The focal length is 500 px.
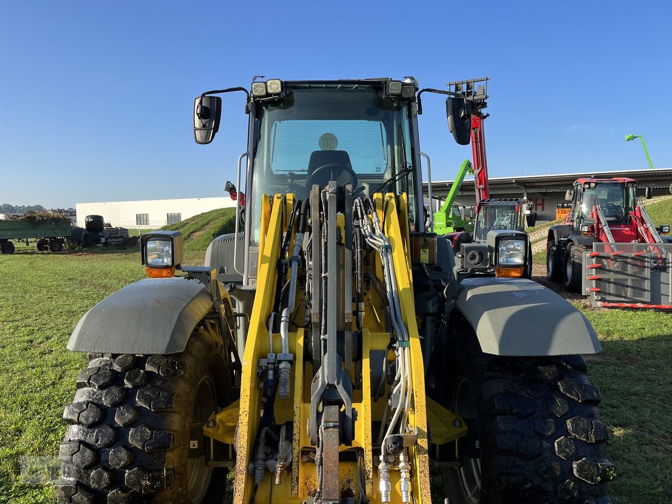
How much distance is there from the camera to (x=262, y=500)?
2.25 m

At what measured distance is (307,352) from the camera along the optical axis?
101 inches

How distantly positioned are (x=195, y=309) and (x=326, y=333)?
85 centimetres

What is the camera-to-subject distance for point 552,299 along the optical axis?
2779 millimetres

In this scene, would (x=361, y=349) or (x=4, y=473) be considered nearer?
(x=361, y=349)

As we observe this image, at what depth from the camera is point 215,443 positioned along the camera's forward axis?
2.84 m

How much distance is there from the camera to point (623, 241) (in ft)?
43.3

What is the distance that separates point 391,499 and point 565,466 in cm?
87

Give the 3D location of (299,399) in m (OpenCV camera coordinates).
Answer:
(-0.17, 0.70, 2.37)

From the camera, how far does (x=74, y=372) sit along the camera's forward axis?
6059mm

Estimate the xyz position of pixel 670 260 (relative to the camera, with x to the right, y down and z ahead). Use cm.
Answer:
(657, 16, 977)

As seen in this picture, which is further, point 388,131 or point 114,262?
point 114,262

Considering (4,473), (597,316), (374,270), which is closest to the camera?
(374,270)

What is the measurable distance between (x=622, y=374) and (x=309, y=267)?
4973mm

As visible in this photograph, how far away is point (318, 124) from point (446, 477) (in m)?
2.82

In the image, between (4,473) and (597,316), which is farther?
(597,316)

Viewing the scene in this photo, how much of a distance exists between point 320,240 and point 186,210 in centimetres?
6930

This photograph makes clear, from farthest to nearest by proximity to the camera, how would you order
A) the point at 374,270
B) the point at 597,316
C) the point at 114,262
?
the point at 114,262, the point at 597,316, the point at 374,270

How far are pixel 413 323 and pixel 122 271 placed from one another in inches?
721

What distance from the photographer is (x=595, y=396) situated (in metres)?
2.49

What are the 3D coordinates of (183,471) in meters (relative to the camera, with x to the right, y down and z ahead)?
(-0.77, 1.12, 2.53)

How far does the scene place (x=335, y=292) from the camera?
92.7 inches

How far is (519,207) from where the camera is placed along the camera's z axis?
727 inches
